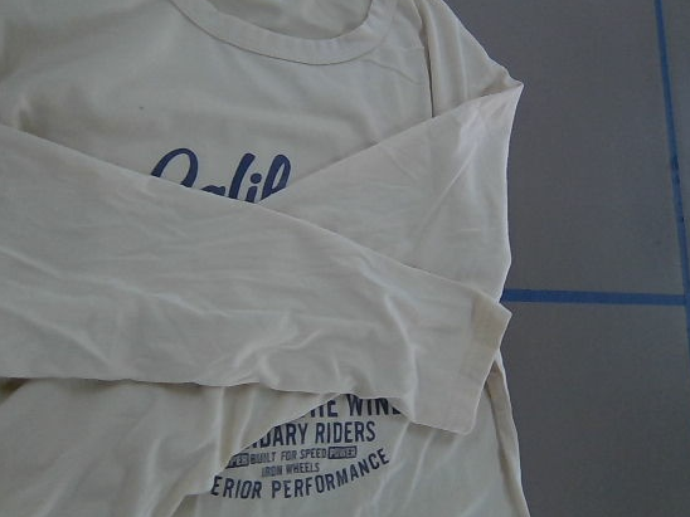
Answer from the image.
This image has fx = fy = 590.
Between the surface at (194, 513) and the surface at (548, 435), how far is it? 0.266 m
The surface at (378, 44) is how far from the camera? 0.424 m
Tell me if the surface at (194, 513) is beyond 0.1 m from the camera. yes
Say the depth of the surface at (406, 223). 0.410 m
